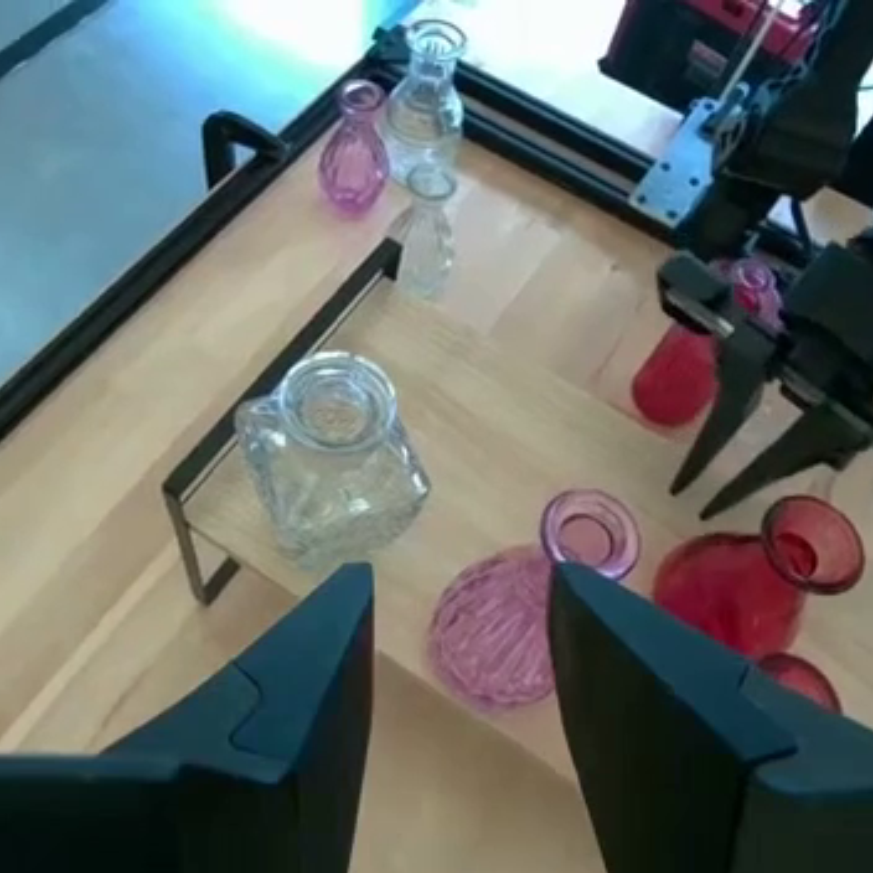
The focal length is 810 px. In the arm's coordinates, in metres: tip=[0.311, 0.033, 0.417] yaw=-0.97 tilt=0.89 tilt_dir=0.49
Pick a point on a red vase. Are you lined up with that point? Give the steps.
Red vase: pixel (737, 581)
Going straight down, the gripper lands at: (308, 845)
Gap right in the image ≈ 0.172 m
Gap up in the image ≈ 0.090 m
Image right, in the arm's axes = (cos(yaw), sin(yaw)) = (cos(-0.97), sin(-0.97)) = (0.565, -0.825)
Image up, in the arm's axes = (-sin(yaw), cos(yaw)) = (0.825, 0.565)
Move = gap right · image right + gap up · image up = 0.172 · (0.565, -0.825) + 0.090 · (0.825, 0.565) = (0.171, -0.091) m
Target = tip + move = (0.311, 0.033) + (0.171, -0.091) = (0.482, -0.058) m
Length of the move = √(0.171² + (-0.091)²) = 0.194 m
Lined up (within 0.02 m)? 0.194 ≥ 0.02, so no
